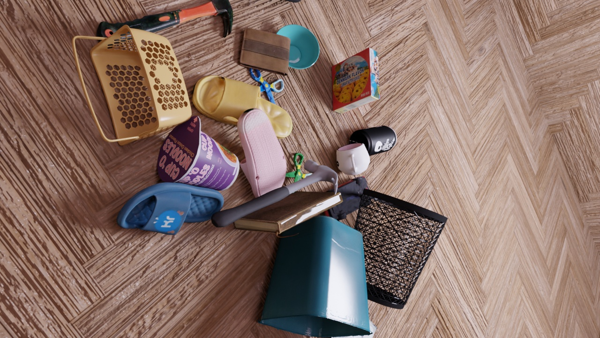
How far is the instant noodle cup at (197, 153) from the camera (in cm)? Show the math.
Edges: (156, 163), (239, 163)
True span across the view ≈ 16.2 cm
Span in pixels = 239 - 156 = 83 px
Focal length ≈ 430 px
Distance = focal length × true span / span in pixels = 430 × 16.2 / 83 = 83.9 cm
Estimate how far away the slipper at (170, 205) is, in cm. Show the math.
Edges: (127, 201), (215, 213)
True span across the view ≈ 16.2 cm
Span in pixels = √((215 - 127)² + (213 - 201)²) = 89 px
Distance = focal length × true span / span in pixels = 430 × 16.2 / 89 = 78.3 cm
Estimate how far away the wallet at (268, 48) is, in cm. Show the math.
Edges: (241, 46), (289, 56)
True span across the view ≈ 11.9 cm
Span in pixels = √((289 - 241)² + (56 - 46)²) = 49 px
Distance = focal length × true span / span in pixels = 430 × 11.9 / 49 = 104.4 cm
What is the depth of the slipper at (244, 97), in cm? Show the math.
Edges: (192, 95), (292, 122)
True span across the view ≈ 23.5 cm
Span in pixels = √((292 - 192)² + (122 - 95)²) = 104 px
Distance = focal length × true span / span in pixels = 430 × 23.5 / 104 = 97.2 cm
